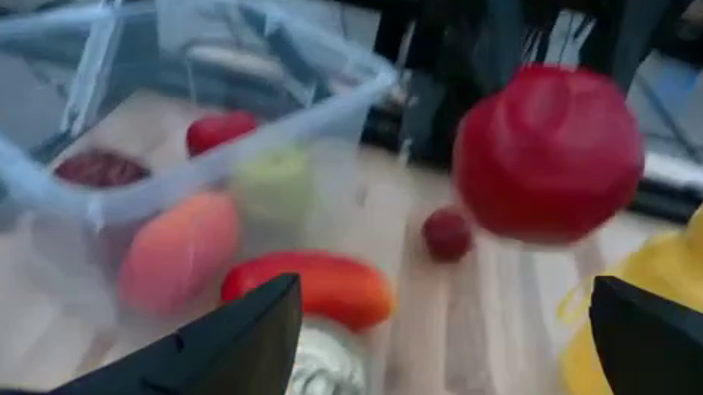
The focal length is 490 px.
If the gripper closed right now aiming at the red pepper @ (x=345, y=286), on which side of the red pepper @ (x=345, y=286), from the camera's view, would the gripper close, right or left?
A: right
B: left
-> A
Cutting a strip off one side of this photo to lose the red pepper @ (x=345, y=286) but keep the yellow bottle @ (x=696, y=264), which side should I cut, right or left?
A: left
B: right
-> A
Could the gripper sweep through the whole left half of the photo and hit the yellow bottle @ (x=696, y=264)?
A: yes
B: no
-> B
